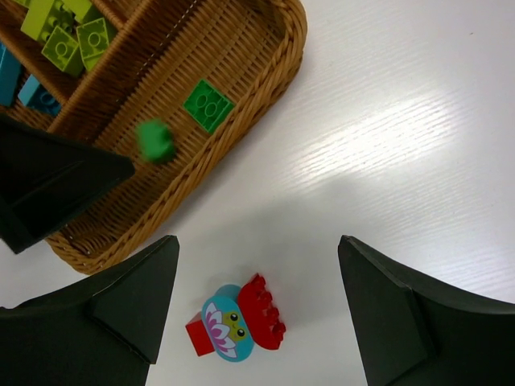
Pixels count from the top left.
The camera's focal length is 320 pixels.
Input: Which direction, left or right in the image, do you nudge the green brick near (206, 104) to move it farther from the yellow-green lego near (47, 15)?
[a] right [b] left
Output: a
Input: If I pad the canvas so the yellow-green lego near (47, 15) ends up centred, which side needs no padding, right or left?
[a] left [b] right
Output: b
